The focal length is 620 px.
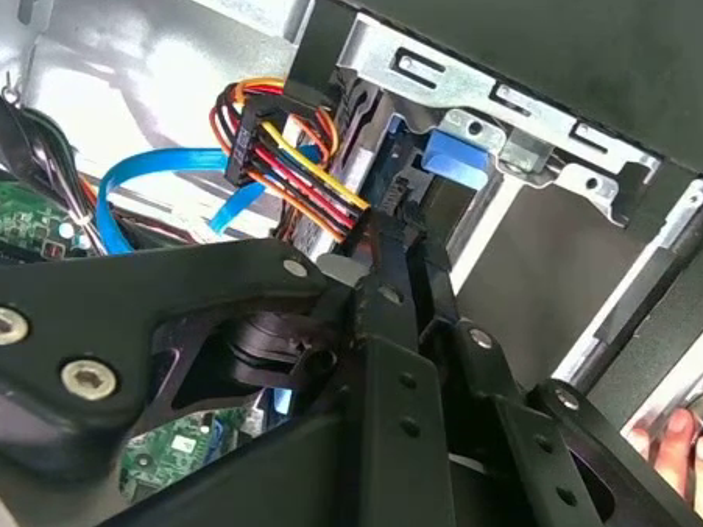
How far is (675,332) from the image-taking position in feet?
0.555

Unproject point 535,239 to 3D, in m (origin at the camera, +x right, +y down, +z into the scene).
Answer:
(0.079, -0.010, 0.267)

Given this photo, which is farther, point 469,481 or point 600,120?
point 600,120

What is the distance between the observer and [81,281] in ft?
0.268

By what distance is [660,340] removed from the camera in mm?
170

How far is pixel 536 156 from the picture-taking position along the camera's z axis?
16.3 cm

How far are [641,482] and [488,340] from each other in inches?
1.54

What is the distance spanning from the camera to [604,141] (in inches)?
5.85

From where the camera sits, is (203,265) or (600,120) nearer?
(203,265)

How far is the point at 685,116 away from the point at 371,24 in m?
0.075

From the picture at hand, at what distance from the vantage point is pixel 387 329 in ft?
0.357

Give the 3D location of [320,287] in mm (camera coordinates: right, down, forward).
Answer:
(-6, 5, 115)

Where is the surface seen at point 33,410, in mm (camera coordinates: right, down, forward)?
(-33, 15, 63)

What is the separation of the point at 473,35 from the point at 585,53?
2.5 cm

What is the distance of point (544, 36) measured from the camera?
0.439ft

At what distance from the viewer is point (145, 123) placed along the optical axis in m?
0.312

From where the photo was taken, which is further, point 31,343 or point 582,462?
point 582,462

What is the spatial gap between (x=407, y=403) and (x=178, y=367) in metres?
0.036

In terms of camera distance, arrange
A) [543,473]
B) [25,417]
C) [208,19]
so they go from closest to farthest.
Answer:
[25,417] → [543,473] → [208,19]

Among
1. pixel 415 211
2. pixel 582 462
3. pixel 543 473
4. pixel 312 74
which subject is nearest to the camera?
pixel 543 473

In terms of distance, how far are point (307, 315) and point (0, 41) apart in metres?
0.199

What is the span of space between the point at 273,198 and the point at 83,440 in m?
0.267

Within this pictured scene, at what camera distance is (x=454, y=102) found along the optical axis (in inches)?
5.67
